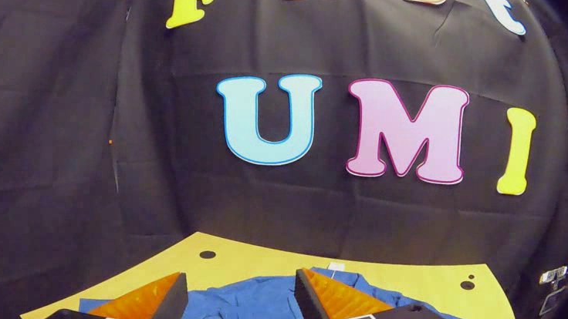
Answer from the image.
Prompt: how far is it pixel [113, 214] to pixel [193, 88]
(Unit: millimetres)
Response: 676 mm.

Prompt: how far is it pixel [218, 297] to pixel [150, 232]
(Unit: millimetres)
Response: 600 mm.

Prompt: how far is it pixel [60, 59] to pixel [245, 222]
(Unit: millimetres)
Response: 1002 mm.

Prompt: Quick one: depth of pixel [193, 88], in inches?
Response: 31.5 in.

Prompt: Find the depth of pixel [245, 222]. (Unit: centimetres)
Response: 85.1 cm.

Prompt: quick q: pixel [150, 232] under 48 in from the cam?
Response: Yes.

